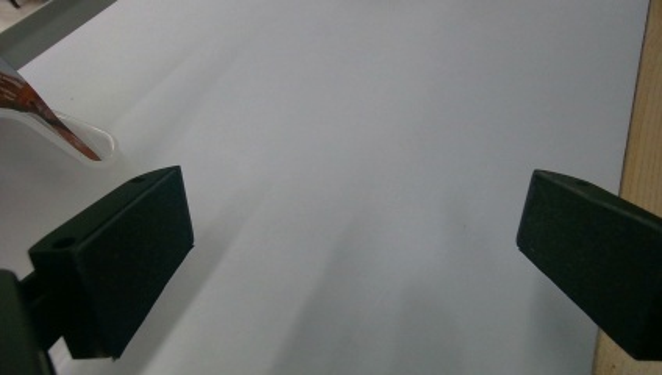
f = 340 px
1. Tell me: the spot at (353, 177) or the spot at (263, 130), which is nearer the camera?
spot at (353, 177)
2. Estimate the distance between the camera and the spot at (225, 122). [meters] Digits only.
0.220
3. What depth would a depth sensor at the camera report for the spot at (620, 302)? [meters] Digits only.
0.067
